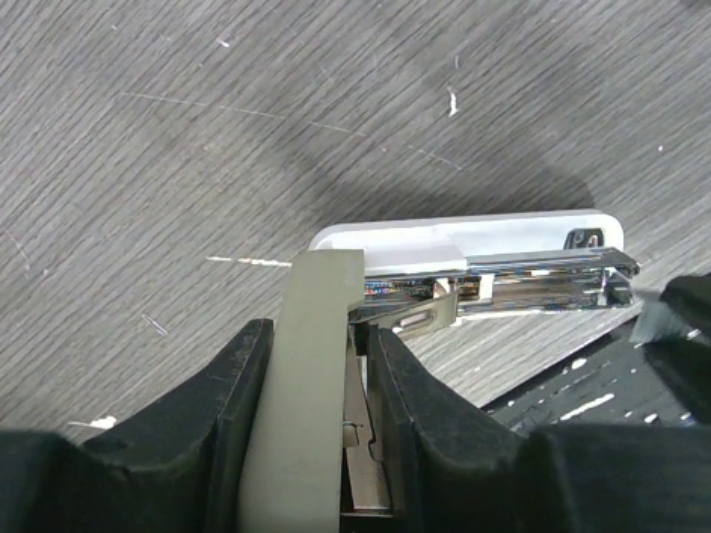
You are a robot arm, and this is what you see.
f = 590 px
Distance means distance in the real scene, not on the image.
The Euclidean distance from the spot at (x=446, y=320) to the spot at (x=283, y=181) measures 7.2 centimetres.
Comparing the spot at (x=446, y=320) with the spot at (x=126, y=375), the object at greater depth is the spot at (x=126, y=375).
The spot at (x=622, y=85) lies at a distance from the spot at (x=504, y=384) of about 12.3 centimetres.
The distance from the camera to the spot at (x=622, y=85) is 18.7 centimetres.
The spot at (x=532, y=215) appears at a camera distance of 19.8 centimetres.
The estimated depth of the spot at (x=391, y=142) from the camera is 19.1 centimetres.
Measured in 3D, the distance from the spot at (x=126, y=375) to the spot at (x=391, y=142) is 14.0 centimetres.
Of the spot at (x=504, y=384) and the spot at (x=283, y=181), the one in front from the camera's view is the spot at (x=283, y=181).
